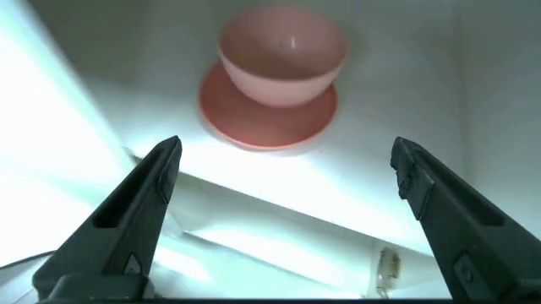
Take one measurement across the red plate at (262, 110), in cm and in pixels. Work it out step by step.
Actual size ≈ 14.6 cm
Edge pixels: (200, 99), (328, 123)
Size in pixels = sqrt((328 - 200)^2 + (123 - 99)^2) = 130 px
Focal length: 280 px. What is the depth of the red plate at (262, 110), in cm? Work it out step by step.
Distance from the camera = focal length * actual size / size in pixels = 280 * 14.6 / 130 = 31.4 cm
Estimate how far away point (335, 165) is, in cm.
29.3
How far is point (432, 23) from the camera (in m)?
0.407
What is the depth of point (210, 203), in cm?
56.3
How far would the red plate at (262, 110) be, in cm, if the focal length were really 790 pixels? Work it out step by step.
Distance from the camera = focal length * actual size / size in pixels = 790 * 14.6 / 130 = 88.7 cm
